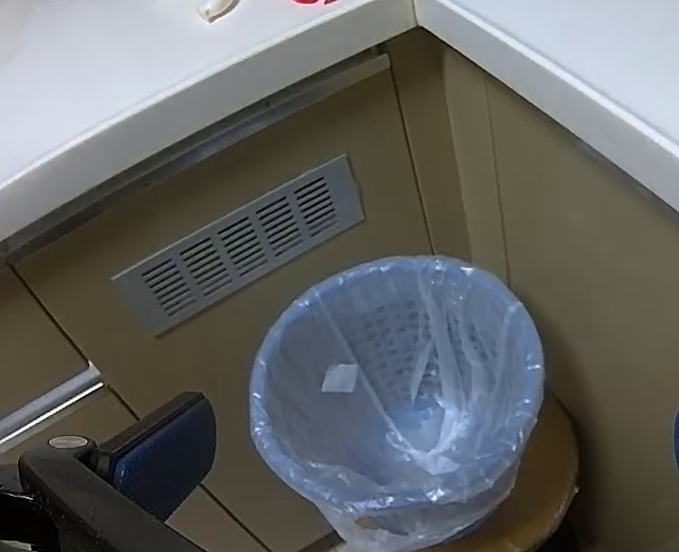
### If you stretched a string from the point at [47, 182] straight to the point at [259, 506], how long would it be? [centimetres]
I'd say 56.3 cm.

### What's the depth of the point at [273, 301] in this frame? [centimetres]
I'd estimate 67.6 cm.

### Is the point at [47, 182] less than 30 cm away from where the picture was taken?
No.

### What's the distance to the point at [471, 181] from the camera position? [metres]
The camera is 0.665 m from the point at [471, 181].

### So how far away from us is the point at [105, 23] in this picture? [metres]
It's about 0.609 m away.

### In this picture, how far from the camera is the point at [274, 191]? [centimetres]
Around 59.8 cm.

